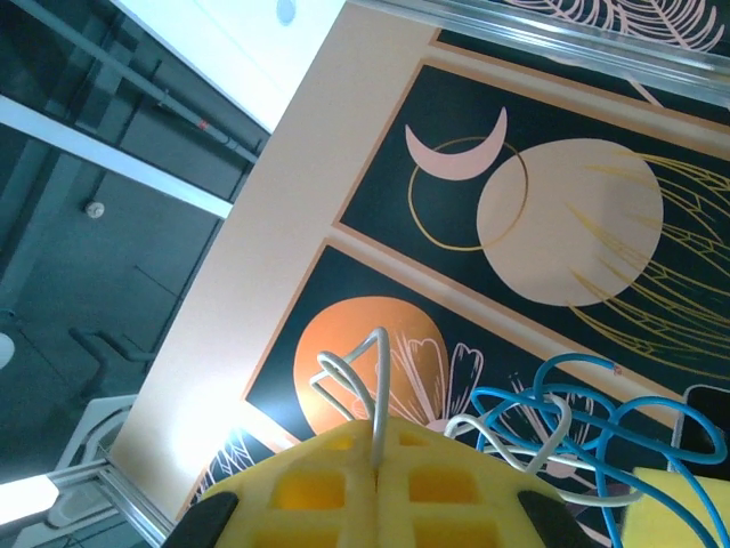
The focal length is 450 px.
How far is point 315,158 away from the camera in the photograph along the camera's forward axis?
808 mm

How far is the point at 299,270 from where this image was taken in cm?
78.6

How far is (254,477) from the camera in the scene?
0.068 meters

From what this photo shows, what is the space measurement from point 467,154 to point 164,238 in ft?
9.714

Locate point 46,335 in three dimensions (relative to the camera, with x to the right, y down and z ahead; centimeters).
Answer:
(-182.3, 32.2, 255.3)

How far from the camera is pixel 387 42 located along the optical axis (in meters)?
0.797

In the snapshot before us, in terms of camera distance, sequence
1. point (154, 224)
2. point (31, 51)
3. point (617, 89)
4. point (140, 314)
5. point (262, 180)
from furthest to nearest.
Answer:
point (140, 314) → point (154, 224) → point (31, 51) → point (262, 180) → point (617, 89)

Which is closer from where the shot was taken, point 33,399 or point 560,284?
point 560,284

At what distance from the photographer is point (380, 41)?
801 millimetres

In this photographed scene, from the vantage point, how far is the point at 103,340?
2.776m

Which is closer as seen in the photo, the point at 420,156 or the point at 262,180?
the point at 420,156

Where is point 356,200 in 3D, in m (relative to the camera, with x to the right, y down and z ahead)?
(-0.014, -0.134, 0.772)

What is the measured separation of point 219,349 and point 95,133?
1.888 m

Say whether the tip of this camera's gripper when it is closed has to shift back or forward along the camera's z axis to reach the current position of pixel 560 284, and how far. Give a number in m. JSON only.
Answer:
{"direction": "forward", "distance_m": 0.554}

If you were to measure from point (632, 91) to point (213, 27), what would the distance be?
1784mm

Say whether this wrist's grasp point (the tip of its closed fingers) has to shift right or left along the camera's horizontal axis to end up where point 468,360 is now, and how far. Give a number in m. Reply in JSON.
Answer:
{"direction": "right", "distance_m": 0.153}

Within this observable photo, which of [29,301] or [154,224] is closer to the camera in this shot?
[29,301]

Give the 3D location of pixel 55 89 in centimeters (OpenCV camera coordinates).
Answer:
(-135.3, -82.6, 195.0)

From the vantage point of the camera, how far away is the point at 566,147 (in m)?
0.671

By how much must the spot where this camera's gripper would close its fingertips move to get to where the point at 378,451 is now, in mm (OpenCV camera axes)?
(0, -6, -18)

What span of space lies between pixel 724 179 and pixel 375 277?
1.646 ft

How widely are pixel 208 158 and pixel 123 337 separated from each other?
1.437 metres

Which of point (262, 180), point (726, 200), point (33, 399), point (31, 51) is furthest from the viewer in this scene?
point (33, 399)

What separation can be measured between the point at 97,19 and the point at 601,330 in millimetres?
2289

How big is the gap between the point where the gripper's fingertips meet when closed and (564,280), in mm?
623

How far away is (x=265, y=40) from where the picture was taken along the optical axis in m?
2.111

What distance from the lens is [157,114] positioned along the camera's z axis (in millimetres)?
2696
